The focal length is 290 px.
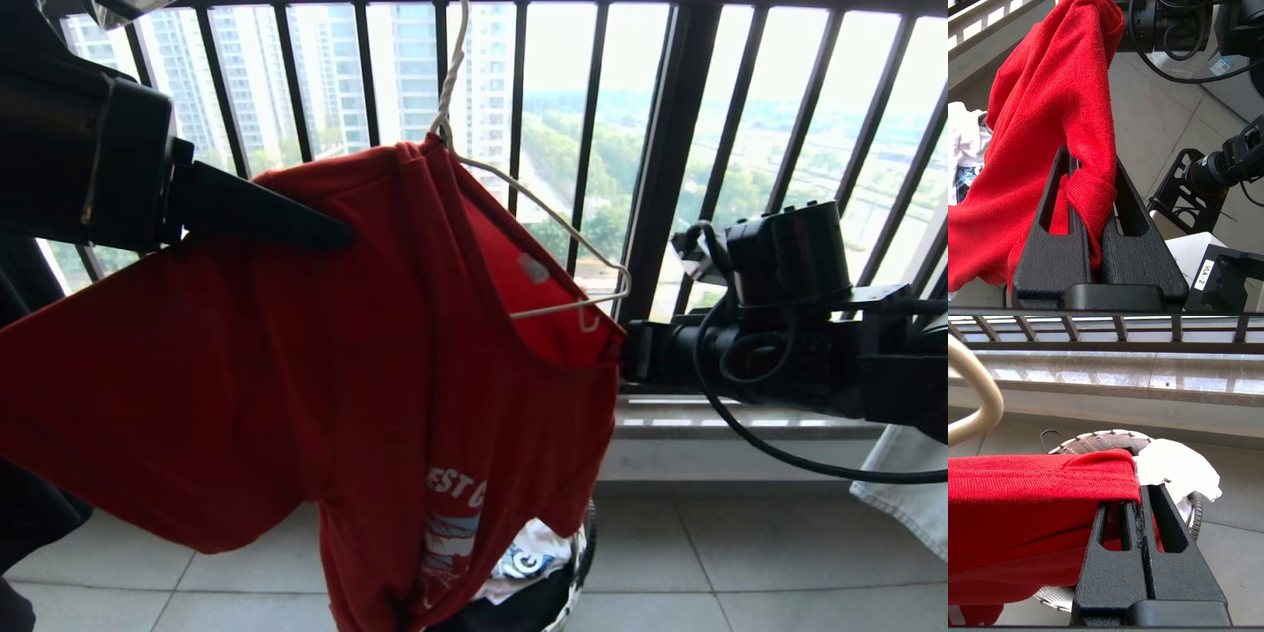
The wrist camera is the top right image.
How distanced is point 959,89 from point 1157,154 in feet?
2.945

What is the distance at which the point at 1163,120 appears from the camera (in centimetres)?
147.4

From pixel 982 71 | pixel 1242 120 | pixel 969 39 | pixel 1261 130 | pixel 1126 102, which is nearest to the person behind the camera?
pixel 1261 130

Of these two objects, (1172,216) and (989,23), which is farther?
(989,23)

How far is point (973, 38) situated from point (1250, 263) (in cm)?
96.7

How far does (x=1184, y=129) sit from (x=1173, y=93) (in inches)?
8.33

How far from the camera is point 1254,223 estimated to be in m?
1.462

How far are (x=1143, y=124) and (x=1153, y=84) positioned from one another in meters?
0.266

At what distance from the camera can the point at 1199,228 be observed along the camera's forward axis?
709mm

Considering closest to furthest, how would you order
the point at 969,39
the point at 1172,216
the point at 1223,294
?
the point at 1223,294, the point at 1172,216, the point at 969,39

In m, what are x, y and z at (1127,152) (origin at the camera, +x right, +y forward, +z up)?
(0.089, 1.305, 0.026)

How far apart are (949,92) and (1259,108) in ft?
4.799

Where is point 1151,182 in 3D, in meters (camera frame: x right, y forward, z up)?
(0.193, 1.301, -0.110)

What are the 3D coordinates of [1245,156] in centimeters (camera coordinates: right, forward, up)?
(25.2, 57.3, 0.3)

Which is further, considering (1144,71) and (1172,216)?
(1144,71)

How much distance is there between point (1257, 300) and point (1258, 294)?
2.8 cm

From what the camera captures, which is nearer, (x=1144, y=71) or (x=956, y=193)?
(x=956, y=193)

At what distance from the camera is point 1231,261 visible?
1.244 ft

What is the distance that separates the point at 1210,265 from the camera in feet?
1.226

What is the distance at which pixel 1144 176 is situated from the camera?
1296mm

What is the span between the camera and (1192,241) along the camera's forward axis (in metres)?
0.435

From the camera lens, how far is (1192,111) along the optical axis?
159.0 cm

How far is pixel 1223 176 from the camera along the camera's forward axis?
25.78 inches
